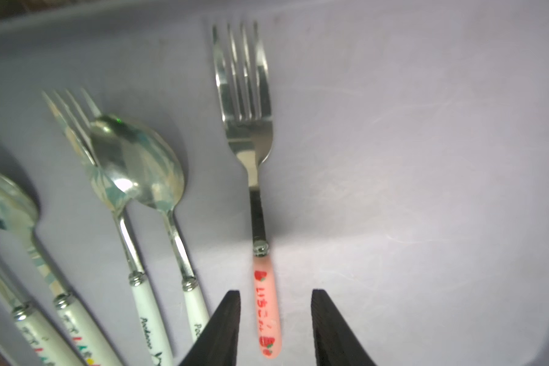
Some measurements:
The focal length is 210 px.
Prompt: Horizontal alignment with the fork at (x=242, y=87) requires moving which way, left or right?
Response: Left.

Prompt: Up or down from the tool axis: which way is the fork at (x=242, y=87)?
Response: Up.

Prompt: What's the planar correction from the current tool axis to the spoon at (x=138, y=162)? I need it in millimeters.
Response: Left: 59 millimeters, then up: 55 millimeters.

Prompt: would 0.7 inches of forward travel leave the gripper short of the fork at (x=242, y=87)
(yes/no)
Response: Yes.

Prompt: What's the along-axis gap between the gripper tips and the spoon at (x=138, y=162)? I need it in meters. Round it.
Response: About 0.02 meters.

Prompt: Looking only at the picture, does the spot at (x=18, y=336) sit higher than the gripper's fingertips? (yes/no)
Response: No.

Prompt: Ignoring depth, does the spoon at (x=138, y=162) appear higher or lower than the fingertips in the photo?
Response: Higher.

